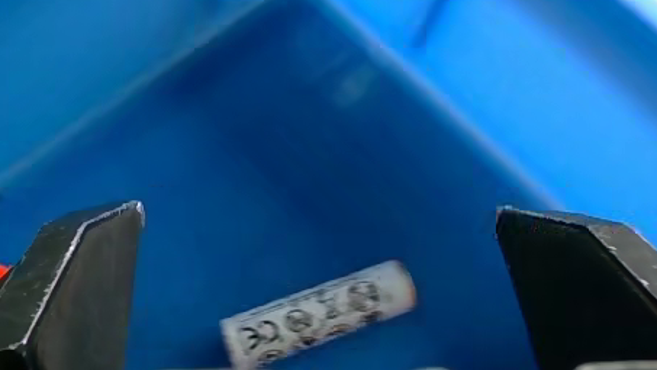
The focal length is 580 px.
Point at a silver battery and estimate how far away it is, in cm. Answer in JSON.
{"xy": [319, 315], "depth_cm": 16.8}
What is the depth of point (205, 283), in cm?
17.5
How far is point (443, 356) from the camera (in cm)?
17.3
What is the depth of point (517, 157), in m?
0.194
